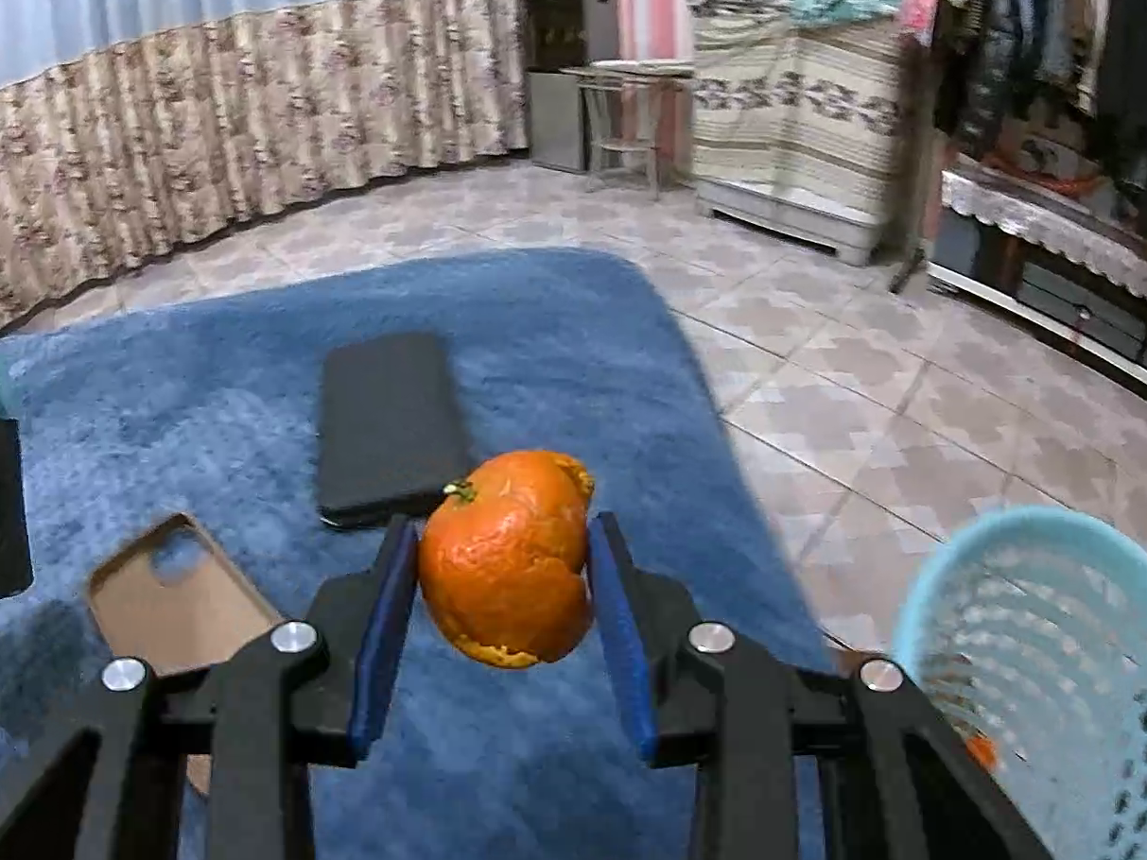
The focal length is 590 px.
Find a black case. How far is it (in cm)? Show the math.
Position in the image: (394, 444)
Endpoints: (319, 445), (459, 412)
Size in pixels = sqrt((459 - 319)^2 + (445 - 412)^2) = 144 px
Physical size: about 7.5 cm
Depth = focal length * physical size / size in pixels = 590 * 7.5 / 144 = 30.7 cm
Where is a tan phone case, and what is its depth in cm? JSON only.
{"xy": [168, 603], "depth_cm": 22.1}
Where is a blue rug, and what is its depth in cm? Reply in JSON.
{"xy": [505, 841], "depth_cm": 14.0}
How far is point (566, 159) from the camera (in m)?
2.688
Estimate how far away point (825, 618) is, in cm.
67.8
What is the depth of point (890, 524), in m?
0.793
